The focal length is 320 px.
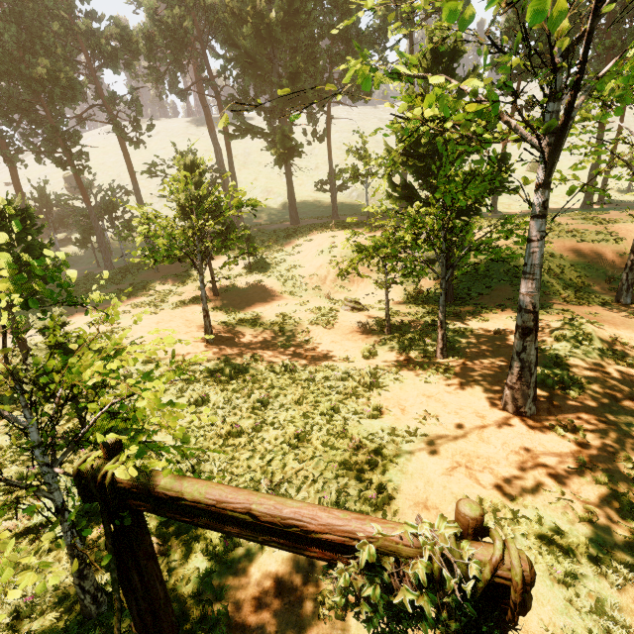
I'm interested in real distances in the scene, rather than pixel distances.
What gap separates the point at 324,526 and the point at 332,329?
14.3m

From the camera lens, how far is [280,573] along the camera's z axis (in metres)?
5.23

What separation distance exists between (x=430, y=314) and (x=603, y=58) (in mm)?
40172

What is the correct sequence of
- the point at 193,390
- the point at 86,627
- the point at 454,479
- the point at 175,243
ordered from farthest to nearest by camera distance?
the point at 175,243 → the point at 193,390 → the point at 454,479 → the point at 86,627

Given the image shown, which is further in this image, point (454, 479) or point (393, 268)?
point (393, 268)

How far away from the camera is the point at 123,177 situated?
57.5 m

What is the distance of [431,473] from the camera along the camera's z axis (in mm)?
7008

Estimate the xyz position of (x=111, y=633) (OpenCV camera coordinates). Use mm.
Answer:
(-2918, 4493, 4500)

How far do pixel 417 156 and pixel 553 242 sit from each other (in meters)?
12.1

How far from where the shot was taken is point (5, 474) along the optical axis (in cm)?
747

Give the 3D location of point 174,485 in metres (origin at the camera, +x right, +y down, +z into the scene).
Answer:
(-1.25, 1.49, 2.79)

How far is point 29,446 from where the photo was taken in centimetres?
381

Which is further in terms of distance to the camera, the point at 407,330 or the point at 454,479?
the point at 407,330

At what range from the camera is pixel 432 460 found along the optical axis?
7.36m

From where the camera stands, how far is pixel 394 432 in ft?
27.6

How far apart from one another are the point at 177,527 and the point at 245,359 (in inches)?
308

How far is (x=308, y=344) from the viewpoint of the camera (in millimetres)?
15328

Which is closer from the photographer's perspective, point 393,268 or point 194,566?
point 194,566

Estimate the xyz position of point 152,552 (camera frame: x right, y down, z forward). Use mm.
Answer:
(-1877, 2677, 3607)

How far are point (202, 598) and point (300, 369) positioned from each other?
8121 millimetres

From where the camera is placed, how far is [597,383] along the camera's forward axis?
392 inches

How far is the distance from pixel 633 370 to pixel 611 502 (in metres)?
6.84

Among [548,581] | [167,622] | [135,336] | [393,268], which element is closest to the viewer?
[167,622]
